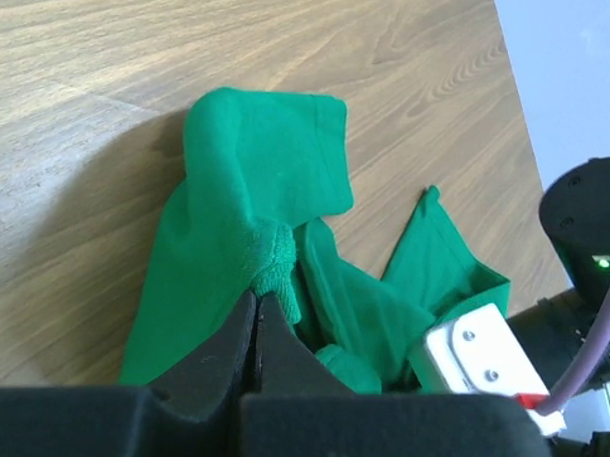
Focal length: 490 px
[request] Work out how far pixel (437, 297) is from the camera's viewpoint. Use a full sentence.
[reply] In camera coordinates, pixel (437, 297) has a depth of 48.2 cm.
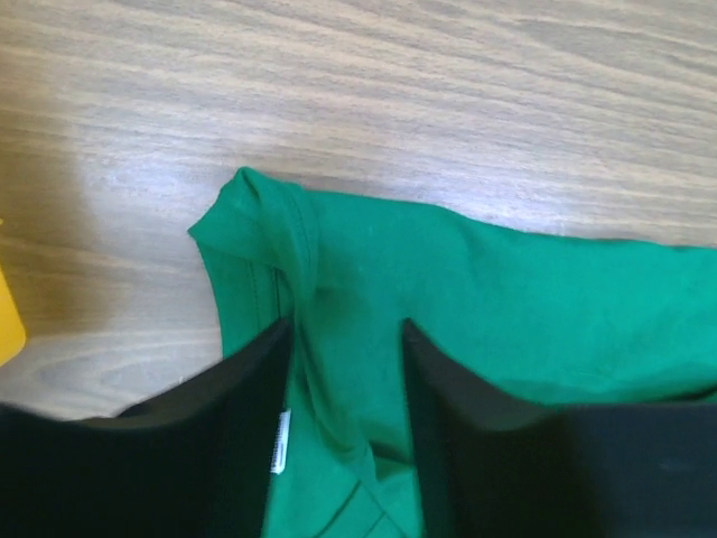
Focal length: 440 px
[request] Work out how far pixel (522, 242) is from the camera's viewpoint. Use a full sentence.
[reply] In camera coordinates, pixel (522, 242) has a depth of 19.6 cm.
